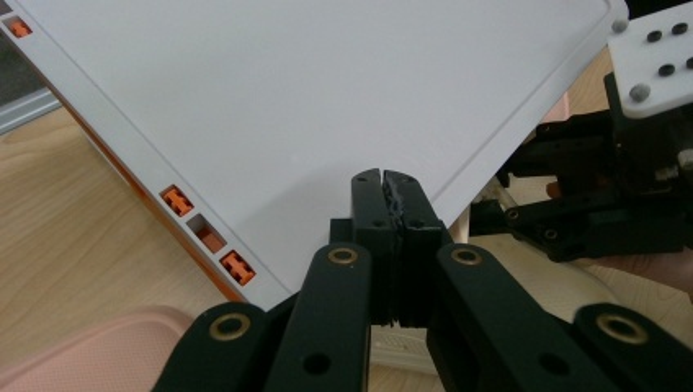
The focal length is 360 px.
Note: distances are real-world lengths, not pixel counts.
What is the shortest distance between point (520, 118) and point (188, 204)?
0.125 meters

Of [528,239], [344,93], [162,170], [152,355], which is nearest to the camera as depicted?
[162,170]

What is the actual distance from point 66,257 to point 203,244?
217 mm

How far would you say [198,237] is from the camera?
3.99 inches

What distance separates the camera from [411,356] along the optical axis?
25.4 cm

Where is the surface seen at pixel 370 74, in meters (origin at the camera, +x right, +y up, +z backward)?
(0.010, 0.046, -0.135)

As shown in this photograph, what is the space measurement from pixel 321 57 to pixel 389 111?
3.3 cm

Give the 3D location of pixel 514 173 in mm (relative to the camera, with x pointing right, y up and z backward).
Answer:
(108, 14, -224)

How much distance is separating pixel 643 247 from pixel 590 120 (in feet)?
0.250

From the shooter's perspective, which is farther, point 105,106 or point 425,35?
point 425,35

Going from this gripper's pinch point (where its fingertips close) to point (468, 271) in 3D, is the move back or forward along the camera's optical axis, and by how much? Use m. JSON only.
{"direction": "back", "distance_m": 0.044}

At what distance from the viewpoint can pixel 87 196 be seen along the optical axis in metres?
0.267

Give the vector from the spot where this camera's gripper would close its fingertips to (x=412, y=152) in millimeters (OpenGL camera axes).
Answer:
(13, 22, -12)

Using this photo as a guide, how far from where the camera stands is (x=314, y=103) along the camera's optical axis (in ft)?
0.409

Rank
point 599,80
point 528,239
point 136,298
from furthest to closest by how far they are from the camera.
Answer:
point 599,80, point 136,298, point 528,239

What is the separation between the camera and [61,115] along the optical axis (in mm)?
293

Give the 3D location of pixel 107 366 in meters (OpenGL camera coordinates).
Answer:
(-0.138, -0.100, -0.203)

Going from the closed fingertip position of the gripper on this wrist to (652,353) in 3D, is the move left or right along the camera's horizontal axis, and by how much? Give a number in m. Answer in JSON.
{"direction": "right", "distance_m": 0.034}

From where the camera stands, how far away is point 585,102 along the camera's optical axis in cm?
41.2

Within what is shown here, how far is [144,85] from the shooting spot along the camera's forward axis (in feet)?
0.380

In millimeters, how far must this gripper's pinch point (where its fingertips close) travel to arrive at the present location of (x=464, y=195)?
32

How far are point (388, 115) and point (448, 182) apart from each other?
0.107 feet

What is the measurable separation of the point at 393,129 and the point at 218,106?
0.060m

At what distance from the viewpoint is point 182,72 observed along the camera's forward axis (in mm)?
120

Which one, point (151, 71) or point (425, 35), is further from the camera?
point (425, 35)

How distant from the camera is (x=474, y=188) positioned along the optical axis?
4.82 inches

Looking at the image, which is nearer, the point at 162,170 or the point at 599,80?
the point at 162,170
